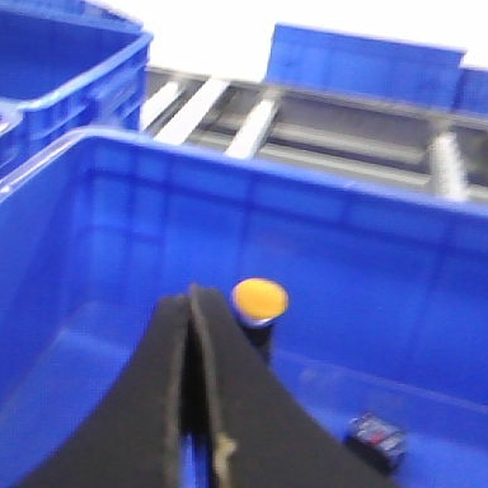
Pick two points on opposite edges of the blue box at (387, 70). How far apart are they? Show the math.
Physical span ≈ 32.3 cm
Edges: (271, 53), (458, 81)
Span in the image = √((458 − 271)² + (81 − 53)²) = 189 px
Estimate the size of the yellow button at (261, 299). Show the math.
Physical span ≈ 3.7 cm
Edges: (233, 299), (287, 299)
Span in the image = 287 − 233 = 54 px
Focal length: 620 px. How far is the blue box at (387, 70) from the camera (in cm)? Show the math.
Distance from the camera = focal length × physical span / span in the image = 620 × 32.3 / 189 = 106.0 cm
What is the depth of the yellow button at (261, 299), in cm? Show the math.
Distance from the camera = focal length × physical span / span in the image = 620 × 3.7 / 54 = 42.5 cm
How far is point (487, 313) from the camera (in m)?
0.418
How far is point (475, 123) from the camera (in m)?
0.890
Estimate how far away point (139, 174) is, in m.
0.456
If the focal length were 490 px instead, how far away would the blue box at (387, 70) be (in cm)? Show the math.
Distance from the camera = focal length × physical span / span in the image = 490 × 32.3 / 189 = 83.7 cm
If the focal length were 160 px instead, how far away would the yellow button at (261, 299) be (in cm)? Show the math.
Distance from the camera = focal length × physical span / span in the image = 160 × 3.7 / 54 = 11.0 cm
